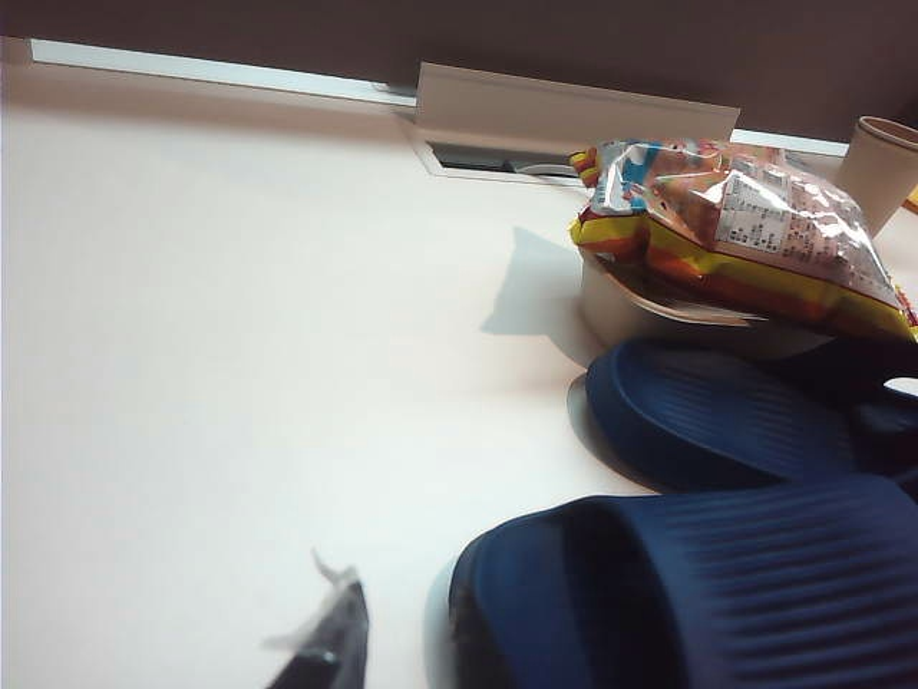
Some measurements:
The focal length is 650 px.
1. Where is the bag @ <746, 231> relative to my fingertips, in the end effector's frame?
right 0.14 meters / down 0.03 meters / forward 0.24 meters
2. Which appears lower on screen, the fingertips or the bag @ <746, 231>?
the fingertips
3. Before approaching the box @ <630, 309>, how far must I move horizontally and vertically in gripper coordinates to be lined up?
right 0.09 meters / down 0.07 meters
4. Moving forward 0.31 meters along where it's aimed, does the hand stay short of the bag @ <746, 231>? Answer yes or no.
no
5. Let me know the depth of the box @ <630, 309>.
~0.34 meters
